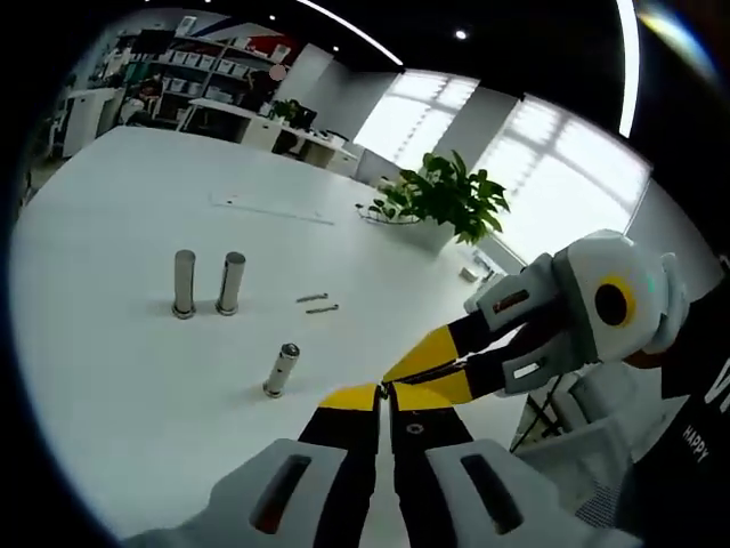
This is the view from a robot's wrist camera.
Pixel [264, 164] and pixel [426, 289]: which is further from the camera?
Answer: pixel [264, 164]
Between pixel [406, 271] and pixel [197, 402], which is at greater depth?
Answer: pixel [406, 271]
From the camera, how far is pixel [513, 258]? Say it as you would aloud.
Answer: two thousand one hundred fifty-two millimetres
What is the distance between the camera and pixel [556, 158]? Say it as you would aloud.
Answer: one thousand eight hundred seven millimetres
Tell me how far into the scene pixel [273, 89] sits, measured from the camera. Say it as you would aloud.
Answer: three thousand two hundred eighty-five millimetres
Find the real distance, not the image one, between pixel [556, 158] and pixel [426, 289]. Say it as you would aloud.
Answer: two thousand five hundred nine millimetres
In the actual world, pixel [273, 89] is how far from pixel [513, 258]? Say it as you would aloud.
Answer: five thousand eight millimetres
